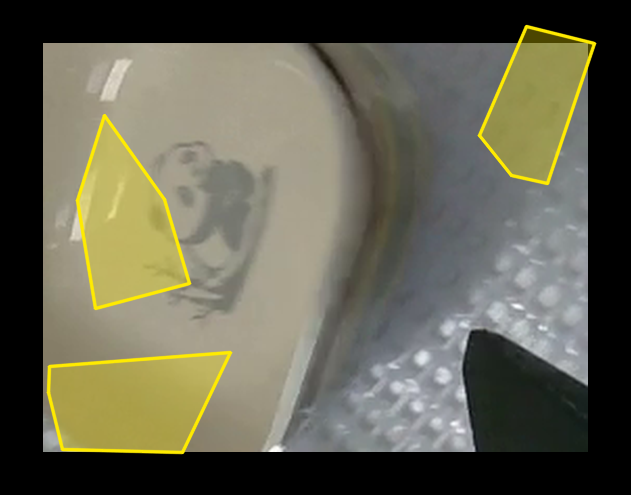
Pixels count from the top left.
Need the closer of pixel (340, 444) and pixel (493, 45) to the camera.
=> pixel (493, 45)
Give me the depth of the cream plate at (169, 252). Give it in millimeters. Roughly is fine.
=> roughly 272 mm
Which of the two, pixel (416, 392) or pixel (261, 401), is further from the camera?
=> pixel (416, 392)
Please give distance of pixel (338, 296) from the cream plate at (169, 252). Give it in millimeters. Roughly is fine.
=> roughly 72 mm
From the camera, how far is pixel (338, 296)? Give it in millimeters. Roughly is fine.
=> roughly 228 mm
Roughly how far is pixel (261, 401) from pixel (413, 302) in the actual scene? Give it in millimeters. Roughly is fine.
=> roughly 72 mm
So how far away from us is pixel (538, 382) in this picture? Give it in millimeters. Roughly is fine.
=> roughly 115 mm
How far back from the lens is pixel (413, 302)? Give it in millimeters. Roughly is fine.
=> roughly 296 mm
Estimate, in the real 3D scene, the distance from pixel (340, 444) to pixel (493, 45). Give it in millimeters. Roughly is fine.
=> roughly 157 mm
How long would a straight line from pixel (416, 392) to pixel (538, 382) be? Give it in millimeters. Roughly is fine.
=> roughly 190 mm
